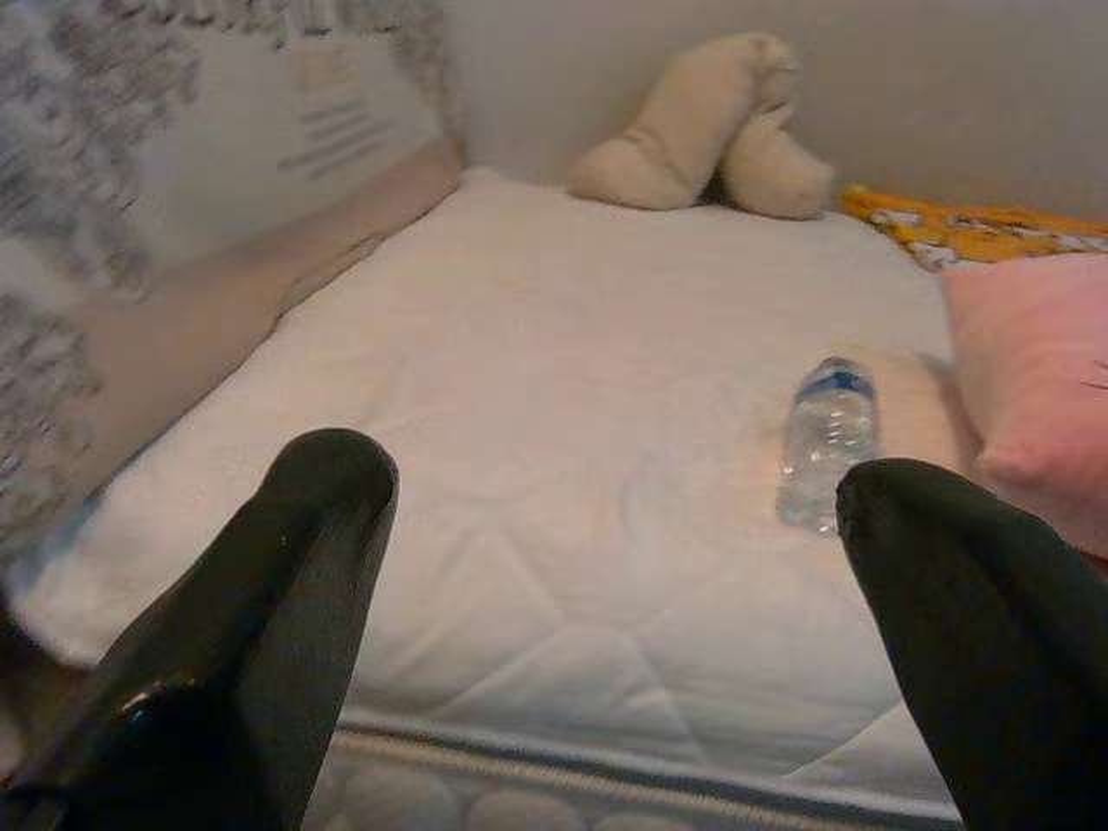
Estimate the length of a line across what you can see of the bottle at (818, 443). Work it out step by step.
True span ≈ 6.5 cm
Edge pixels: (785, 440), (879, 451)
Apparent span = √((879 - 785)² + (451 - 440)²) = 95 px
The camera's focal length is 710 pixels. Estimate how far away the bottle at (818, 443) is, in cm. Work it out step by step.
Distance from the camera = focal length × true span / apparent span = 710 × 6.5 / 95 = 48.6 cm
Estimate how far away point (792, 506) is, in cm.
47.6
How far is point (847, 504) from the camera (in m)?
0.10
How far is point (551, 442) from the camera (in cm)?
52.4
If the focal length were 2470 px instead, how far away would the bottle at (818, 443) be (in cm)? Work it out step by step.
Distance from the camera = focal length × true span / apparent span = 2470 × 6.5 / 95 = 169.0 cm
